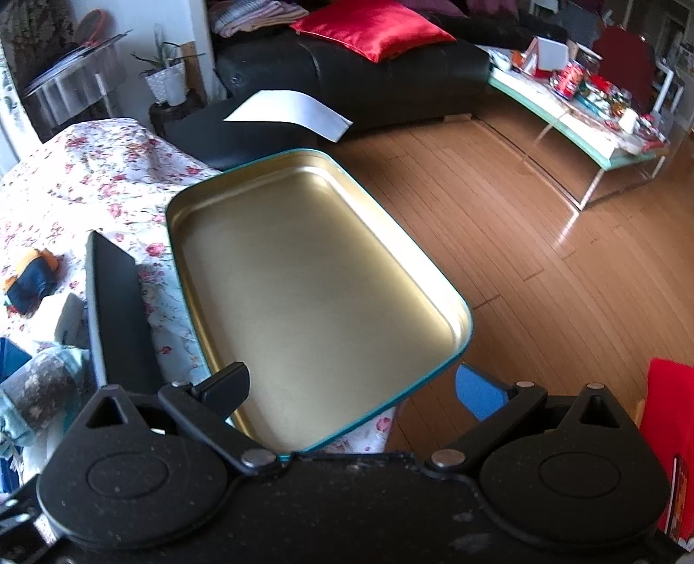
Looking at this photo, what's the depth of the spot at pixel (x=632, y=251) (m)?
Looks like 0.804 meters.

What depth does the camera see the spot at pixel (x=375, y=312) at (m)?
Estimated at 0.269 meters.

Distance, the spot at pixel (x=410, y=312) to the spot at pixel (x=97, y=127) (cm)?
I get 67.5 centimeters.

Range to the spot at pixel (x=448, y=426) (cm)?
Looks like 53.4 centimeters.

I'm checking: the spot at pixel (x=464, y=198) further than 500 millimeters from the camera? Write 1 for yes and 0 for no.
1

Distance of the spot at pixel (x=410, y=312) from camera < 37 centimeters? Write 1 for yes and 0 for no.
1

